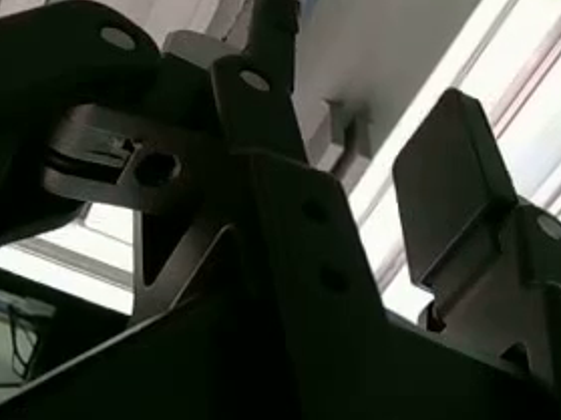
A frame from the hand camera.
is the spot at (346, 400) further away than 200 mm from cam
True or false? -> false
Depth ordering question: the spot at (545, 268) in front of the spot at (5, 330) relative to the camera? True or false? -> true
How far apart, point to point, are the spot at (358, 159) and the spot at (320, 226)? -> approximately 166 mm
Has the spot at (320, 226) got more than 60 mm of space between it and the camera? True or false? -> true
Do you think the spot at (358, 159) or the spot at (109, 412) is closer to the camera? -> the spot at (109, 412)
Can you tell how far the spot at (175, 334) is from the camera? -> approximately 78 mm
Any idea how far the spot at (175, 334) is from the spot at (109, 412)? -> approximately 12 mm
